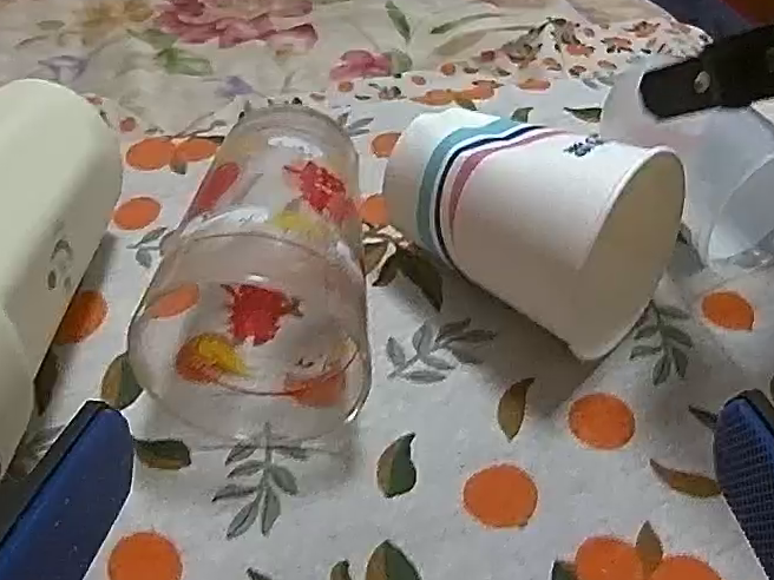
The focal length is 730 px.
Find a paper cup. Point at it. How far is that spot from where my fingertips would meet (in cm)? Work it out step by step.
Where the fingertips would meet: at (424, 389), depth ≈ 13.1 cm
Paper cup: at (566, 224), depth ≈ 19.9 cm
Forward = object depth - fingertip depth = 19.9 - 13.1 = 6.8 cm
Right of the fingertips ≈ 3.9 cm
Down from the fingertips ≈ -2.8 cm
Total distance = sqrt(forward^2 + right^2 + down^2) = sqrt(6.8^2 + 3.9^2 + (-2.8)^2) = 8.3 cm
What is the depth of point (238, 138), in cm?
23.7
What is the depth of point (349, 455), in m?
0.20
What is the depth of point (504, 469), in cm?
19.9
